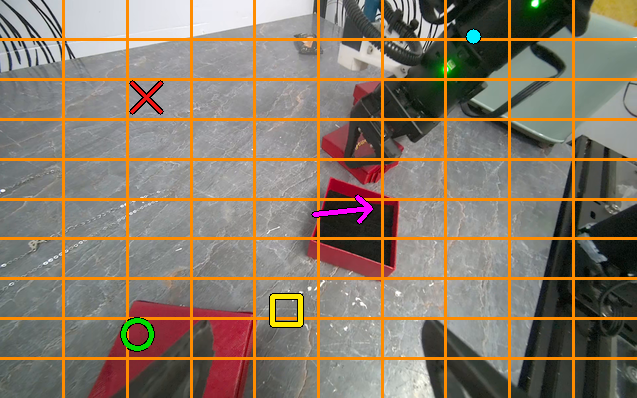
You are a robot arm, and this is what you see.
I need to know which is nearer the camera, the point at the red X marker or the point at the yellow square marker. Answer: point at the yellow square marker
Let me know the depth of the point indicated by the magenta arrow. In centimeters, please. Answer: 26.0
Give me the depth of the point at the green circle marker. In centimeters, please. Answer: 14.7
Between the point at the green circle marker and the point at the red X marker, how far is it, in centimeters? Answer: 33.3
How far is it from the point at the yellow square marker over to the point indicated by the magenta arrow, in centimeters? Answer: 13.7
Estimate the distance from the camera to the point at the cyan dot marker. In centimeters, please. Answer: 17.3
